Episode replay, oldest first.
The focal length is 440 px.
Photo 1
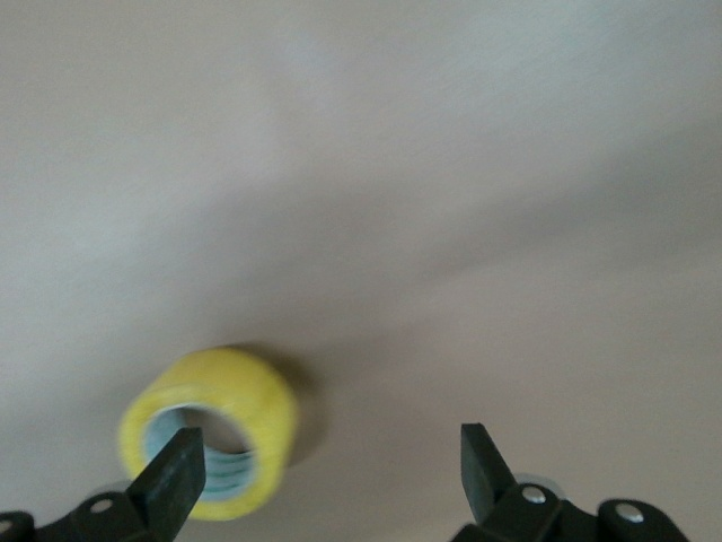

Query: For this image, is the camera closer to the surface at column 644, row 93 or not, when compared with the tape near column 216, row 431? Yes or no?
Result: yes
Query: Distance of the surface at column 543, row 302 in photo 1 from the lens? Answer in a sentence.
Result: The surface at column 543, row 302 in photo 1 has a depth from the camera of 28.8 cm.
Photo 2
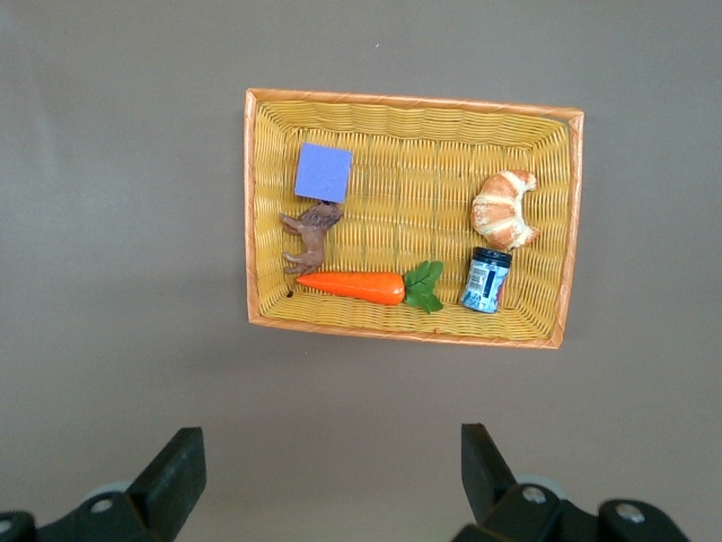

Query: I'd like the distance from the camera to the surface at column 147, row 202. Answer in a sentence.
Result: From the viewpoint of this photo, the surface at column 147, row 202 is 59.2 cm away.
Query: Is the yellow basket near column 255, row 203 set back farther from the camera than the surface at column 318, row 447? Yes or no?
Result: no
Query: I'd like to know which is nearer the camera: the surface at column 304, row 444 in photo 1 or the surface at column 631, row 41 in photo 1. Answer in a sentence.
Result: Out of the surface at column 304, row 444 in photo 1 and the surface at column 631, row 41 in photo 1, closest to the camera is the surface at column 631, row 41 in photo 1.
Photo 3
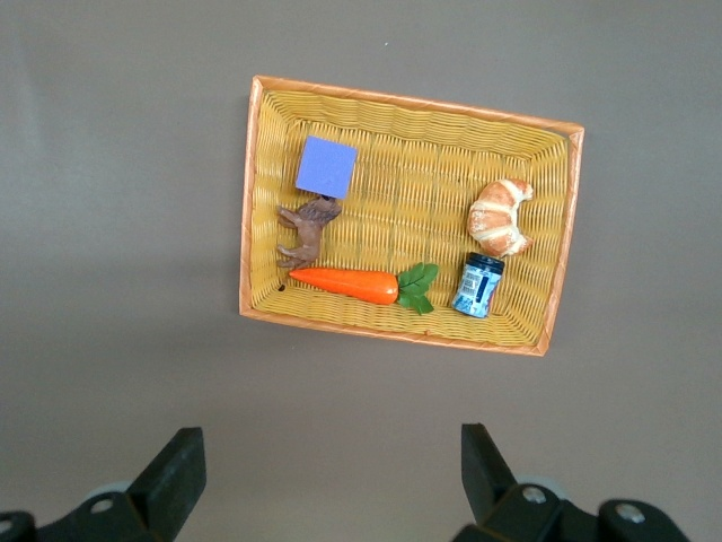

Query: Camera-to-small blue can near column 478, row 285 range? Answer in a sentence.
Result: The small blue can near column 478, row 285 has a depth from the camera of 55.1 cm.
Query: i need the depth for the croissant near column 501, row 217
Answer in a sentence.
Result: The croissant near column 501, row 217 lies at roughly 53.8 cm from the camera.
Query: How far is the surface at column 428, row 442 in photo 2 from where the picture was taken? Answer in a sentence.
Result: Along the camera's viewing axis, the surface at column 428, row 442 in photo 2 is 62.2 cm out.
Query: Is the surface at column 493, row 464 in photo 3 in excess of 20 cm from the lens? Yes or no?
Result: no
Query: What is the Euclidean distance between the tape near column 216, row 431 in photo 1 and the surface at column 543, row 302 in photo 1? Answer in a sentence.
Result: A straight line from the tape near column 216, row 431 in photo 1 to the surface at column 543, row 302 in photo 1 would be 24.7 cm long.
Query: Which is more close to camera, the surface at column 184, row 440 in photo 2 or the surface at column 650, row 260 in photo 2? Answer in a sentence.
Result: Of the two, the surface at column 184, row 440 in photo 2 and the surface at column 650, row 260 in photo 2, the one nearest the camera is the surface at column 184, row 440 in photo 2.
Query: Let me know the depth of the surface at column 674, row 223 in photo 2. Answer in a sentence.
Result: Seen from the camera, the surface at column 674, row 223 in photo 2 lies at a depth of 56.9 cm.
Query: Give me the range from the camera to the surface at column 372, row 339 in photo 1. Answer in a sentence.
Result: The range from the camera to the surface at column 372, row 339 in photo 1 is 30.5 cm.
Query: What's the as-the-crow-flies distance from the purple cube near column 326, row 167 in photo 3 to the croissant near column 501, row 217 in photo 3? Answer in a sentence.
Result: In the real scene, the purple cube near column 326, row 167 in photo 3 and the croissant near column 501, row 217 in photo 3 are separated by 22.2 cm, point to point.
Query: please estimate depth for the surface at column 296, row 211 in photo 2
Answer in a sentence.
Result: From where the picture was taken, the surface at column 296, row 211 in photo 2 is about 57.8 cm away.
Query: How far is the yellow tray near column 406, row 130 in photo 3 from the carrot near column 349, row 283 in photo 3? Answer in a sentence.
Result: The segment joining the yellow tray near column 406, row 130 in photo 3 and the carrot near column 349, row 283 in photo 3 has a length of 20.6 cm.
